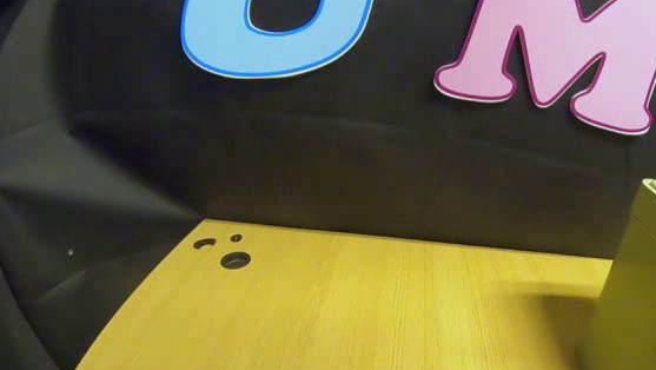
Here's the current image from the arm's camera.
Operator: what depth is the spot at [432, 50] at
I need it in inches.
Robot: 19
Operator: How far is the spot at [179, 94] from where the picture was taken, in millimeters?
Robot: 595
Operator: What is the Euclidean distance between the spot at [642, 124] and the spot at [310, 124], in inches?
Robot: 21
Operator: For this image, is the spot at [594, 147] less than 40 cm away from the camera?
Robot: No
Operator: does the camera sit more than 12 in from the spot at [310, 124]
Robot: Yes
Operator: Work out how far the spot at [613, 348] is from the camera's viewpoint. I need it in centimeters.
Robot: 31
